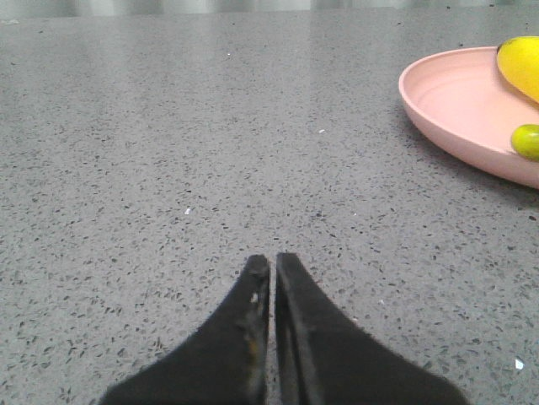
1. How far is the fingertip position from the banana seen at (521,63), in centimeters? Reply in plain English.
Distance from the claw tips to the banana seen at (521,63) is estimated at 28.7 cm.
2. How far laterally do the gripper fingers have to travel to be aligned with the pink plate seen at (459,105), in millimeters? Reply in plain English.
The sideways correction needed to align the end effector with the pink plate seen at (459,105) is 146 mm to the right.
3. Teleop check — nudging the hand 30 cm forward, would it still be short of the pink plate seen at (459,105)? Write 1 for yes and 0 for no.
0
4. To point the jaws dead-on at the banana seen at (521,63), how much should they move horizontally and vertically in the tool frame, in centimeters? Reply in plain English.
The in-plane displacement from the gripper axis to the banana seen at (521,63) amounts to 18.5 cm to the right and 4.8 cm up.
